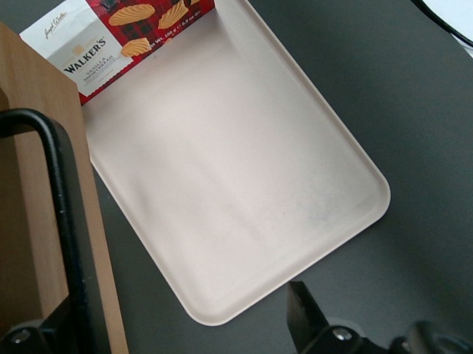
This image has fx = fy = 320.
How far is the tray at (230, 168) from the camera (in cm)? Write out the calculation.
Real span ≈ 31.8 cm
Edges: (147, 57), (304, 269)
Span in pixels = √((304 - 147)² + (269 - 57)²) = 264 px
Depth = focal length × real span / span in pixels = 320 × 31.8 / 264 = 38.5 cm
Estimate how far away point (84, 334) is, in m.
0.112
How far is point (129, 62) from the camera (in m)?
0.392
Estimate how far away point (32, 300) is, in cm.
13.9
